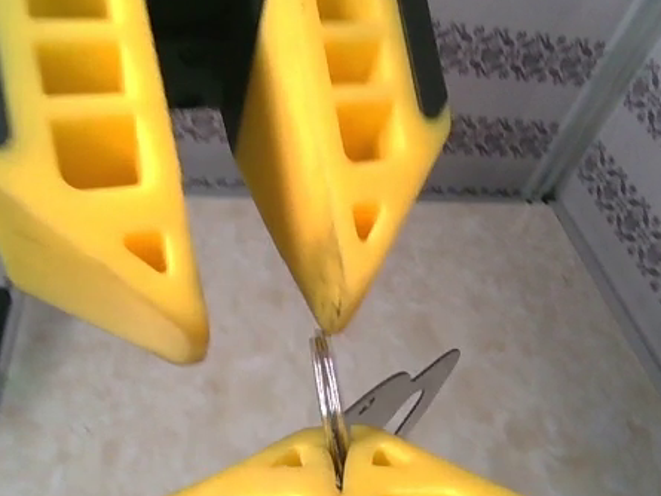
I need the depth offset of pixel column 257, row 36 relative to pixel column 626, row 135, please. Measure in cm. -68.2 centimeters
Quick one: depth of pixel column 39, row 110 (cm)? 7.5 centimeters
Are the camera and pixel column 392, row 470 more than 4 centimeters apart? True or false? true
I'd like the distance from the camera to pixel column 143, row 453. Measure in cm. 52.6 centimeters
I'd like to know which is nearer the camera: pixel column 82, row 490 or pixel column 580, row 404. pixel column 82, row 490
